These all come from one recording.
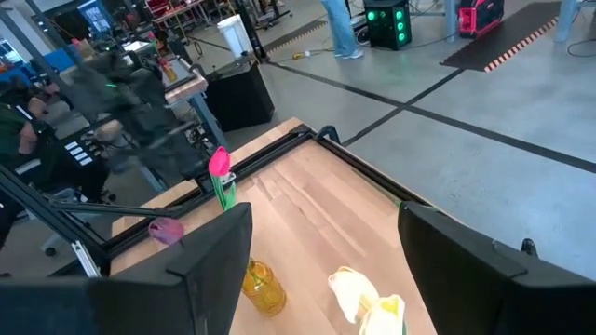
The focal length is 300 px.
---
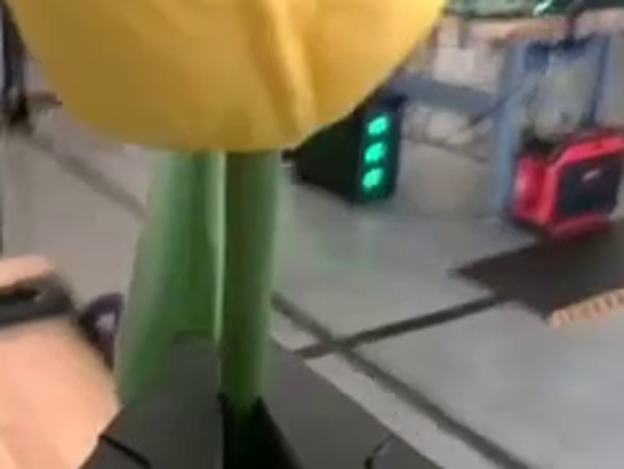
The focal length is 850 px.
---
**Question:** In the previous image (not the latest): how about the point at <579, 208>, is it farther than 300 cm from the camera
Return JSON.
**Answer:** {"answer": false}

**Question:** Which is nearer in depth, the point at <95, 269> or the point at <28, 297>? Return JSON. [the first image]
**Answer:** {"answer": "point at <28, 297>"}

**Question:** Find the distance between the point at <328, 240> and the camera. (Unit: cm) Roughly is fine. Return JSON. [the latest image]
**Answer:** {"answer_cm": 353}

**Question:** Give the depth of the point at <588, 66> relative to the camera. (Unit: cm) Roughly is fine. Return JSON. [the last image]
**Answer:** {"answer_cm": 373}

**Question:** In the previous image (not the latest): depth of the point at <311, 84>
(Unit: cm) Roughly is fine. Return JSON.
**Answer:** {"answer_cm": 352}

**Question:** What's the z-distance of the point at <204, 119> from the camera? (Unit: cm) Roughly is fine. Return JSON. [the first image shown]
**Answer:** {"answer_cm": 225}

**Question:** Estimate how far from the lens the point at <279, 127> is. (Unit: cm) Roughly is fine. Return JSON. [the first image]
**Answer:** {"answer_cm": 115}

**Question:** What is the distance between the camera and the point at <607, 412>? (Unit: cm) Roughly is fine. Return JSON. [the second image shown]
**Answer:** {"answer_cm": 254}

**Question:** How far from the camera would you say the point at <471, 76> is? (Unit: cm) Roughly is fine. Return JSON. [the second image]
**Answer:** {"answer_cm": 373}

